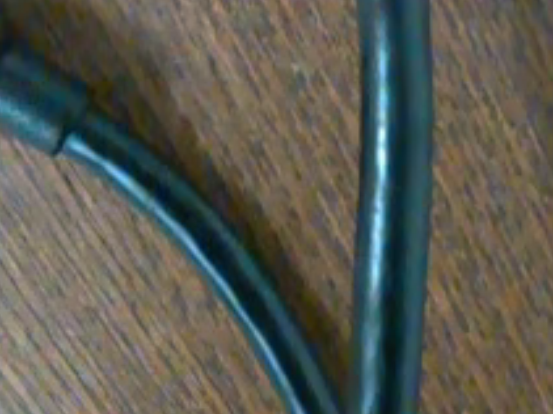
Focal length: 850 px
**What is the distance between the camera and the spot at pixel [166, 399] (centimetres)? A rough figure will do.**
The z-distance from the camera to the spot at pixel [166, 399] is 9 centimetres.

**what is distance of the spot at pixel [163, 292] to the camera
Answer in centimetres. A rough figure will do.**
The photo places the spot at pixel [163, 292] at a depth of 9 centimetres.

**Using depth, how far is the spot at pixel [163, 292] from the spot at pixel [467, 127] (centimetres)? A rough figure will do.**
The real-world distance between the spot at pixel [163, 292] and the spot at pixel [467, 127] is approximately 4 centimetres.

**Tell me the distance from the viewpoint to the spot at pixel [252, 1]. Answer in centimetres. A rough figure will do.**
In camera coordinates, the spot at pixel [252, 1] has a depth of 8 centimetres.

**How far from the camera would you say the spot at pixel [467, 127] is (centimetres)? A rough figure will do.**
From where the picture was taken, the spot at pixel [467, 127] is about 9 centimetres away.

**Could you estimate how far the spot at pixel [410, 142] is from the camera (centimetres)? A rough figure will do.**
The estimated depth of the spot at pixel [410, 142] from the camera is 7 centimetres.

**how far is it the spot at pixel [546, 252] to the spot at pixel [252, 1]
Answer in centimetres. A rough figure will do.**
The direct distance between the spot at pixel [546, 252] and the spot at pixel [252, 1] works out to 4 centimetres.

